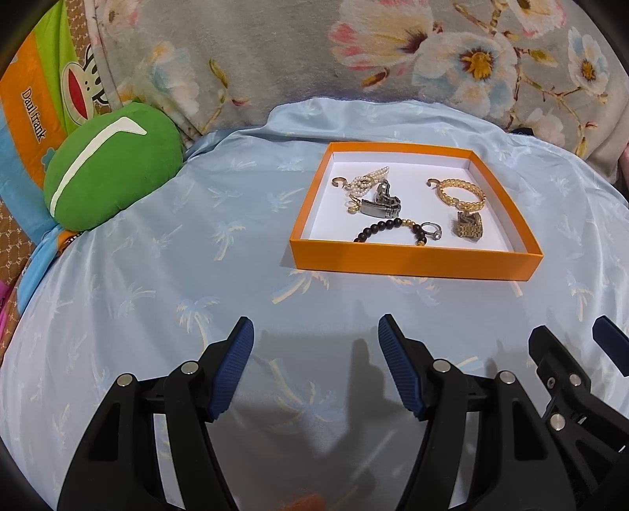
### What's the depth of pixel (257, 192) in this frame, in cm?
About 29.1 cm.

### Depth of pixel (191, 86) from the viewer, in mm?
About 358 mm.

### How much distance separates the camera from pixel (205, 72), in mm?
About 335 mm.

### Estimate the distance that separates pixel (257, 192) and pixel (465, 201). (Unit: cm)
About 25.1 cm.

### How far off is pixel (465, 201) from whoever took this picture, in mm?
About 232 mm.

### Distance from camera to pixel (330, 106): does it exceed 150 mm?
Yes.

